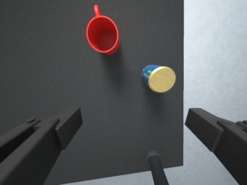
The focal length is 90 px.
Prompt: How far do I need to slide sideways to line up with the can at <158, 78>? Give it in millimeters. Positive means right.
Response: 83

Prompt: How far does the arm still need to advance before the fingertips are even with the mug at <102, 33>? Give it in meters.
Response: 0.261

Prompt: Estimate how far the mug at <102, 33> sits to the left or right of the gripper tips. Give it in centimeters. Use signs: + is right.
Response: -8.1

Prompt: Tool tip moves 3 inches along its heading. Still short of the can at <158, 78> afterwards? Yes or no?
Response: yes

